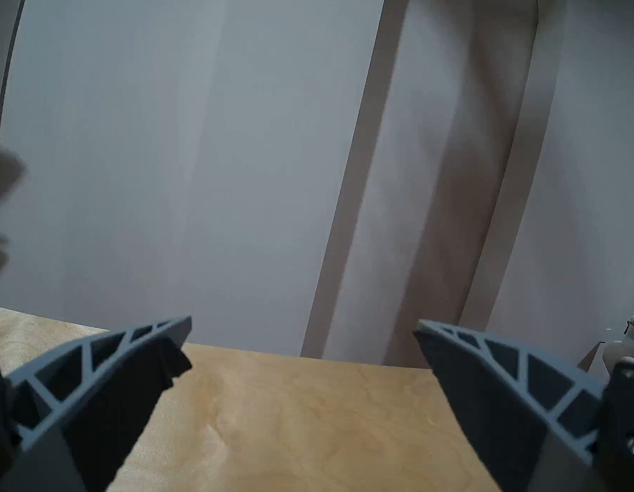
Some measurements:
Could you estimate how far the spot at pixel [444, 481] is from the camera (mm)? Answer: Looks like 263 mm.
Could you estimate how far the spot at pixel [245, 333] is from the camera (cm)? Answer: The depth is 127.4 cm.
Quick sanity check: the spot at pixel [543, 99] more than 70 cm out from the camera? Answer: yes
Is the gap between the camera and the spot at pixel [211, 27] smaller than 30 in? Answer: no
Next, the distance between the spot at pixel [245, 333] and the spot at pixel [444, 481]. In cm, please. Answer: Roughly 108.4 cm.
